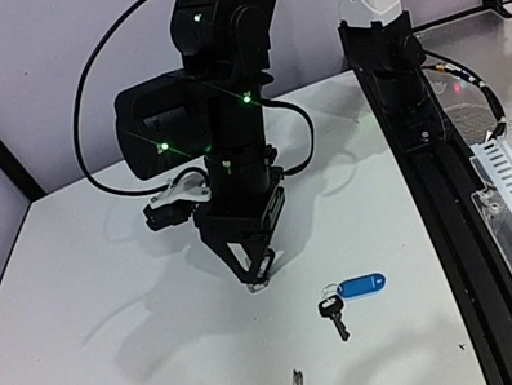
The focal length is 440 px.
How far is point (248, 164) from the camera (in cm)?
38.1
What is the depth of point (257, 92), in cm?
36.3
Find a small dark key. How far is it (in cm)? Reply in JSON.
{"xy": [330, 309], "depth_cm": 42.1}
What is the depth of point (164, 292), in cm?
51.9
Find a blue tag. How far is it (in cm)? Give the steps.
Location: (366, 284)
Opposite edges: (338, 292), (384, 280)
Apparent span = √((384 − 338)² + (292 − 280)²) = 48 px
Physical span ≈ 4.7 cm
Distance = focal length × physical span / apparent span = 440 × 4.7 / 48 = 43.1 cm
